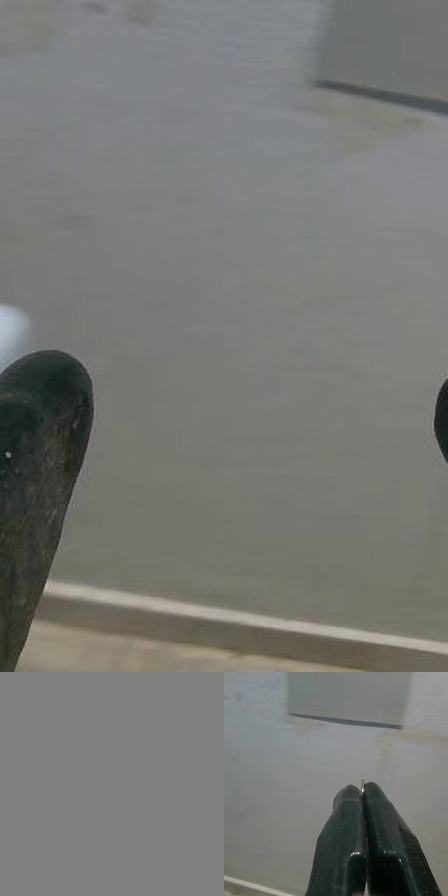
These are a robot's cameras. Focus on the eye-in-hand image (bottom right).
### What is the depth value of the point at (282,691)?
The point at (282,691) is at a depth of 46.7 centimetres.

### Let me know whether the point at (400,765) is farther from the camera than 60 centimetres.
No

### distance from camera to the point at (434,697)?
The depth at the point at (434,697) is 39.9 centimetres.

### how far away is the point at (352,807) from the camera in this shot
The distance from the camera to the point at (352,807) is 7.1 centimetres.

